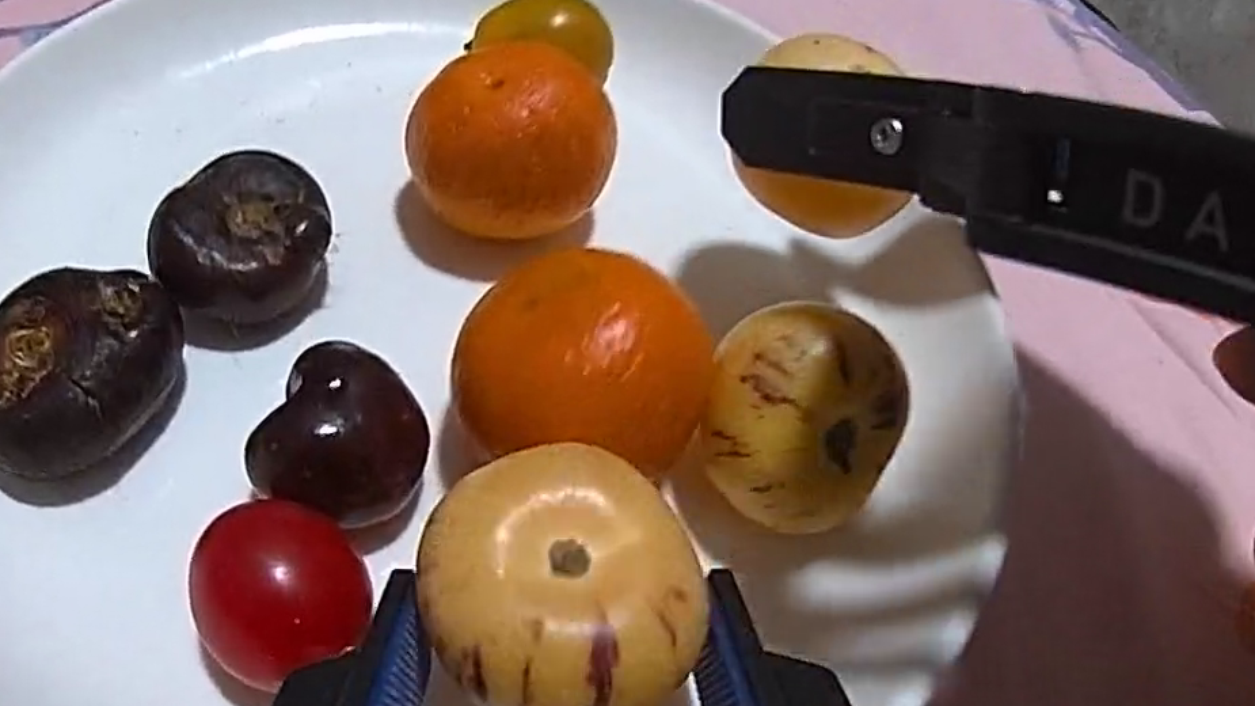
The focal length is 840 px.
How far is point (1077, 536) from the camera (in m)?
0.17
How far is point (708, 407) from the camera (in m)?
0.14
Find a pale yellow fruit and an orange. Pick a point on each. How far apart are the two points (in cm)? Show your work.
Pale yellow fruit: at (807, 405), depth ≈ 13.4 cm
Orange: at (581, 349), depth ≈ 13.0 cm
Difference across the image ≈ 3.9 cm
Depth difference = 13.4 - 13.0 = 0.4 cm
Distance = √(difference across the image² + depth difference²) = √(3.9² + 0.4²) = 3.9 cm
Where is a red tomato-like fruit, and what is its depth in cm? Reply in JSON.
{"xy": [280, 583], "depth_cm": 11.3}
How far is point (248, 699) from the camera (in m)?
0.12
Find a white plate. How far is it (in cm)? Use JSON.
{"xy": [30, 632], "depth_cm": 11.7}
